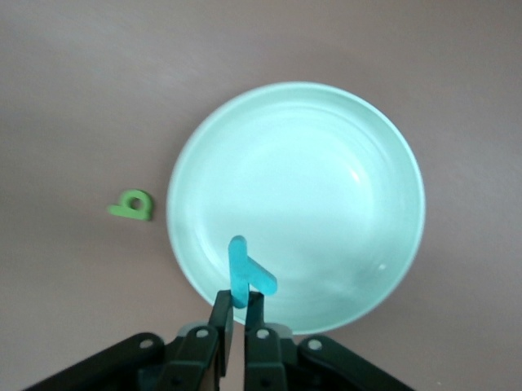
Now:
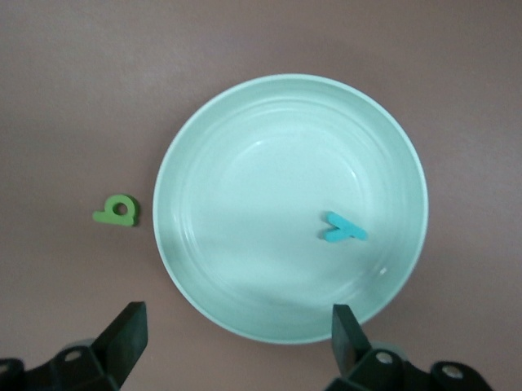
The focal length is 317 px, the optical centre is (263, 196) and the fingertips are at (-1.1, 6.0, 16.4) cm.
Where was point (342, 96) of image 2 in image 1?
[348, 104]
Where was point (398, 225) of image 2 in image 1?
[395, 226]
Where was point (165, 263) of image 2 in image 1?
[177, 256]
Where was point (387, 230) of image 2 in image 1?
[384, 231]
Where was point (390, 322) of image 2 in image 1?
[385, 320]
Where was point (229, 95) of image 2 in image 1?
[245, 100]
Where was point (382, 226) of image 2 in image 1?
[381, 227]
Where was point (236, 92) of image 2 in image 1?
[251, 97]
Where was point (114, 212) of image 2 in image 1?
[129, 207]
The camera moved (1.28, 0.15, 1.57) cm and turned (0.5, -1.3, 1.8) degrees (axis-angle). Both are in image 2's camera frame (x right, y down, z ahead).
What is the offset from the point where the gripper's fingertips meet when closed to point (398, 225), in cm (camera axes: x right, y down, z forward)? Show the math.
Match in image 1: (395, 226)
Lens distortion: small
Without the rotation = (395, 226) rotated by (-0.5, 1.3, -1.8) degrees = (405, 225)
Parallax in x = 405 − 398 = 7 px, too small to triangulate
Depth ≈ 24.1 cm
Right of the camera = (x − centre x) × depth ÷ focal length = (398 − 263) × 24.1 ÷ 317 = 10.3 cm
Down from the camera = (y − centre y) × depth ÷ focal length = (225 − 196) × 24.1 ÷ 317 = 2.2 cm
Offset = (right, down, depth) − fingertips = (10.3, 2.2, 24.1) − (-1.1, 6.0, 16.4) = (11.4, -3.8, 7.7) cm
Between the fingers? no
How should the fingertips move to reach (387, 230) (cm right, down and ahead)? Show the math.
Match in image 1: (384, 231)
Lens distortion: small
Without the rotation = (384, 231) rotated by (-0.5, 1.3, -1.8) degrees = (394, 230)
Parallax in x = 394 − 387 = 7 px, too small to triangulate
Depth ≈ 24.6 cm
Right of the camera = (x − centre x) × depth ÷ focal length = (387 − 263) × 24.6 ÷ 317 = 9.6 cm
Down from the camera = (y − centre y) × depth ÷ focal length = (230 − 196) × 24.6 ÷ 317 = 2.6 cm
Offset = (right, down, depth) − fingertips = (9.6, 2.6, 24.6) − (-1.1, 6.0, 16.4) = (10.7, -3.4, 8.2) cm
Between the fingers? no
